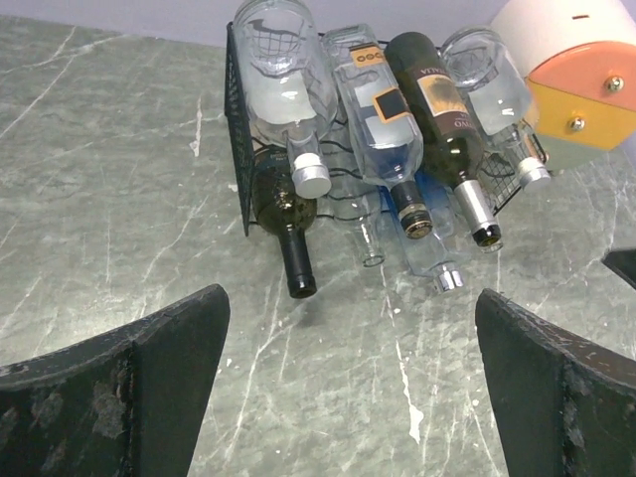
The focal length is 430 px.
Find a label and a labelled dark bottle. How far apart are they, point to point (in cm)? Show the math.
Label: pixel (438, 88), depth ≈ 49.6 cm
Labelled dark bottle: pixel (286, 213), depth ≈ 47.8 cm
Offset in the image plane ≈ 22.5 cm
Depth offset = 49.6 - 47.8 = 1.8 cm
Straight-line distance = √(offset in the image plane² + depth offset²) = √(22.5² + 1.8²) = 22.6 cm
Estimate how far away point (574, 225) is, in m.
0.723
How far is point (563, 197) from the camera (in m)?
0.750
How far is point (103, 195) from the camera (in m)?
0.491
